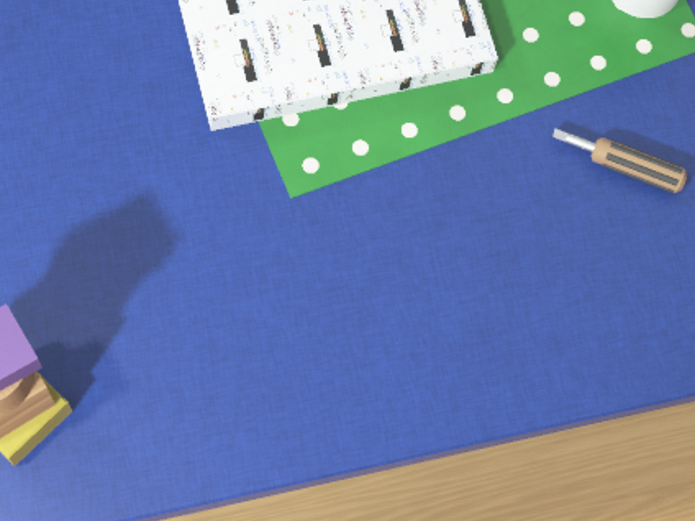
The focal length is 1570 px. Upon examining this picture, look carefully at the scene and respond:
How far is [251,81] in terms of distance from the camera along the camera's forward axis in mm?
1139

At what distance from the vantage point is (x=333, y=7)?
3.810 feet

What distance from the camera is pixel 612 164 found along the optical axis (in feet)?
3.775

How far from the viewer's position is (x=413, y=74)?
1149 millimetres

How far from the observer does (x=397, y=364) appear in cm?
110.8

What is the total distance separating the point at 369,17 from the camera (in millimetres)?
1161

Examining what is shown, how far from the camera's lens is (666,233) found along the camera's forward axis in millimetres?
1151
